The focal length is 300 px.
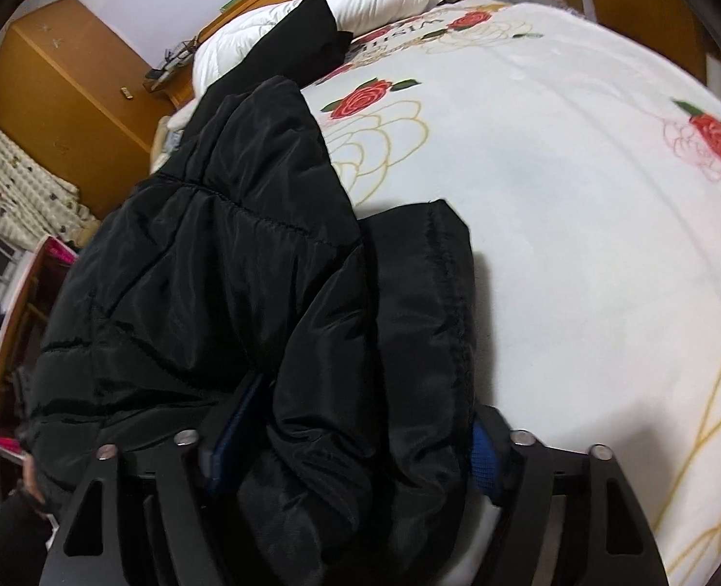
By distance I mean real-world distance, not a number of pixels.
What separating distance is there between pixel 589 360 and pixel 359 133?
0.264m

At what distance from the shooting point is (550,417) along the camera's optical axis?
0.081 metres

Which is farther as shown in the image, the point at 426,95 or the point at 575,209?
the point at 426,95

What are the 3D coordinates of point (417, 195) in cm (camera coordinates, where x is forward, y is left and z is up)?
(17.4, -3.5, 6.0)

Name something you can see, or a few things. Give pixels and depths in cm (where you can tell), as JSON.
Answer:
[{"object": "wooden wardrobe", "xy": [65, 89]}, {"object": "jacket", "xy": [220, 278], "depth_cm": 11.6}]

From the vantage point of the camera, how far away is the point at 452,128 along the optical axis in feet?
0.640

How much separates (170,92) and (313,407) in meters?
1.857

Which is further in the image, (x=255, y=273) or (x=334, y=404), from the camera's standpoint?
(x=255, y=273)

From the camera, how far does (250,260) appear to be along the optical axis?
104 millimetres

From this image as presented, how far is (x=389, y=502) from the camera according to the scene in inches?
2.82

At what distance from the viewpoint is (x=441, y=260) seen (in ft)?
0.309

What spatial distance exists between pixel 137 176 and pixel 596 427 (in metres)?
1.707

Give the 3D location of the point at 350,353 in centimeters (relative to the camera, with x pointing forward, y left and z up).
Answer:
(8.6, 0.3, -1.7)

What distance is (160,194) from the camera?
0.424ft

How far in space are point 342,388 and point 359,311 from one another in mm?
24

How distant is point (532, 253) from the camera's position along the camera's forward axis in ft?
0.382

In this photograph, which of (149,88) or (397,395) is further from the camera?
(149,88)

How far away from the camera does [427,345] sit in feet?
0.282
